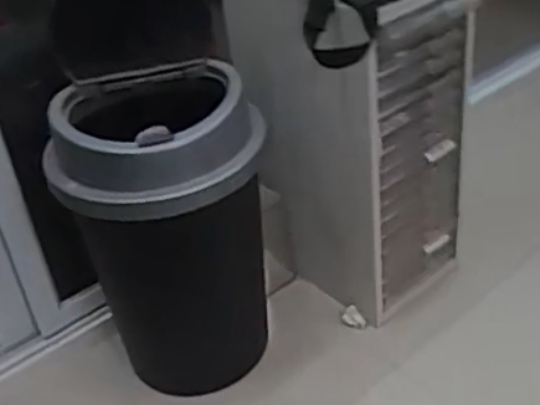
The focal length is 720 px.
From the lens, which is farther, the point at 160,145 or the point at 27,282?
the point at 27,282

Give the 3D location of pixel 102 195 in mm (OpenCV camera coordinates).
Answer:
(-256, -11, 1115)

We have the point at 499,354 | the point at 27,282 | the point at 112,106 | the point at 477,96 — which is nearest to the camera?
the point at 112,106

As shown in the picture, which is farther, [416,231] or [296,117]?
[416,231]

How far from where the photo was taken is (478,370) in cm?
152.1

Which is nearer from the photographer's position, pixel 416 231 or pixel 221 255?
pixel 221 255

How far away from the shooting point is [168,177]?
109.4cm

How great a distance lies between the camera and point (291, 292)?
5.388ft

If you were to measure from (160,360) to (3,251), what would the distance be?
1.141 ft

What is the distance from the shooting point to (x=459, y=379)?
1504 millimetres

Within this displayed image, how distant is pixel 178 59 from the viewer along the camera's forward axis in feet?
4.33

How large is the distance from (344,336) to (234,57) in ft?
2.05

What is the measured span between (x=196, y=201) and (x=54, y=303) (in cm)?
50.0

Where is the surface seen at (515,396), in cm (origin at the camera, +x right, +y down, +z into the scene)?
(50.4, 39.8, 148.6)

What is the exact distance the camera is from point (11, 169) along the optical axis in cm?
126.2

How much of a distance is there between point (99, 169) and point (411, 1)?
1.892 ft

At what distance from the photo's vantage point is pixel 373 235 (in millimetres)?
1463

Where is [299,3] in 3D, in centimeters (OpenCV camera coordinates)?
(4.7, -31.5, 113.5)

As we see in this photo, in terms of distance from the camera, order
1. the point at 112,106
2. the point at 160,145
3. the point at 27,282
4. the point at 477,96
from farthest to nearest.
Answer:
the point at 477,96 > the point at 27,282 > the point at 112,106 > the point at 160,145

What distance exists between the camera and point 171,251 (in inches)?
44.79

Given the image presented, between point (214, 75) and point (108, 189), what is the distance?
0.924 feet

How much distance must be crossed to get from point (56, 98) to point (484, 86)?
5.523ft

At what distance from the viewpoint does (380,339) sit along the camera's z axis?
1.49m
